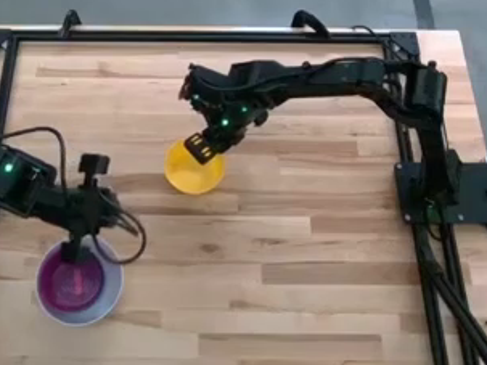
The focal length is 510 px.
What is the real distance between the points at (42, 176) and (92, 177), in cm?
14.0
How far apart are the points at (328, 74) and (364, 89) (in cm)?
5.9
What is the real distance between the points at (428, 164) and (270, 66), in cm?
33.0
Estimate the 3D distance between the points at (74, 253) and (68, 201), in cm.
15.8
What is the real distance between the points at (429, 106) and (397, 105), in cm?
4.3
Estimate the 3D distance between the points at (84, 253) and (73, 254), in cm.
1.9
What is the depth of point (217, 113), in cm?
95.7
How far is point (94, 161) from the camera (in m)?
0.841
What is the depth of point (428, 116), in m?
0.712
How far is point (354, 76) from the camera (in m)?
0.734
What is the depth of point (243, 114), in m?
0.903
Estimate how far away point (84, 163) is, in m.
0.853
